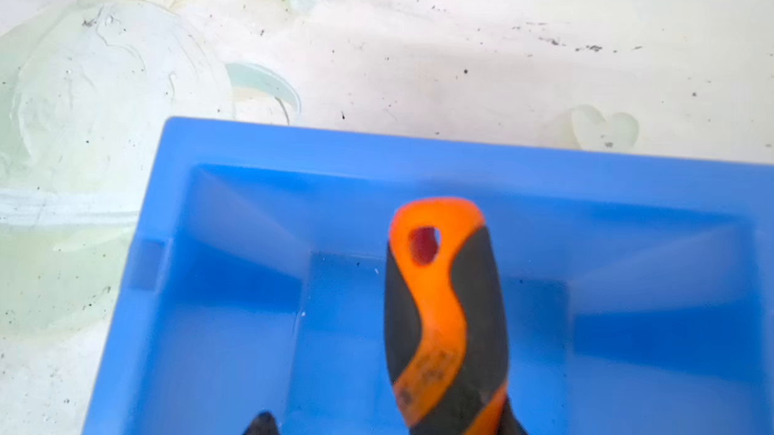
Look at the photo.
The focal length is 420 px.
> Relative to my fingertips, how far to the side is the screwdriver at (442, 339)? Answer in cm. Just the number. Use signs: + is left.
-1.2
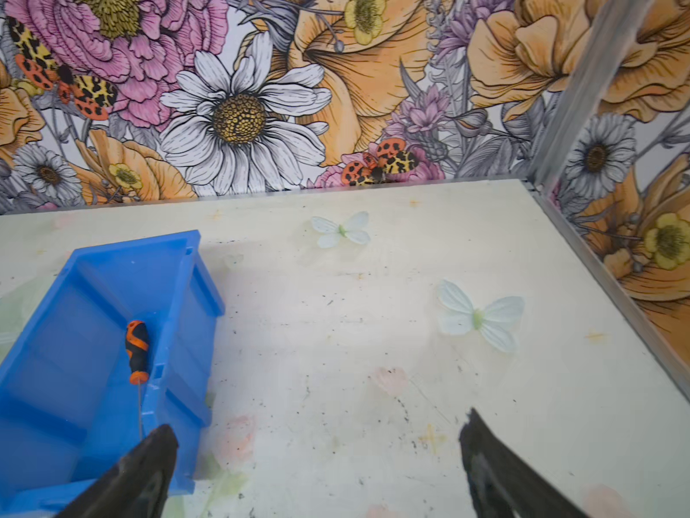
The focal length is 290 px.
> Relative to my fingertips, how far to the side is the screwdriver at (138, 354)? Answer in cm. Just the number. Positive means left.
21.6
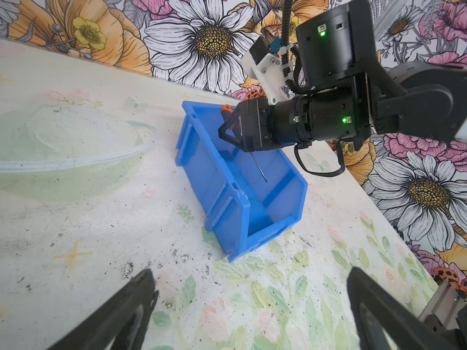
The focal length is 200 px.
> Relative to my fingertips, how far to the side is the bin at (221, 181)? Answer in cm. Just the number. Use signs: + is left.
4.1
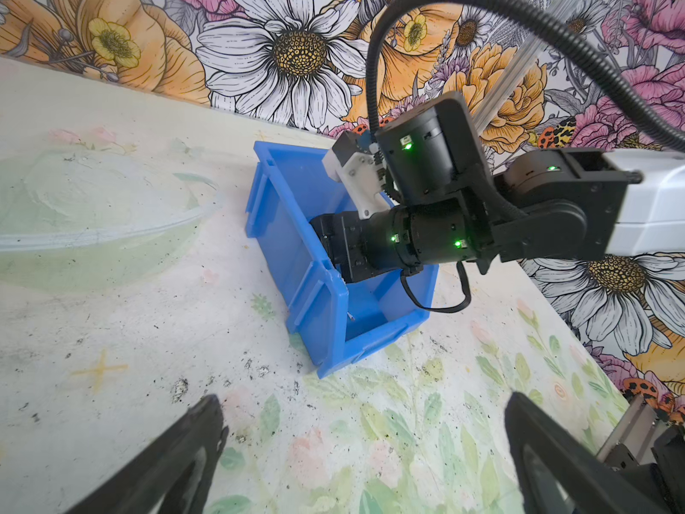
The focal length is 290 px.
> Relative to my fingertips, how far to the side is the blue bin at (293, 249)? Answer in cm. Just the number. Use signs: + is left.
7.5
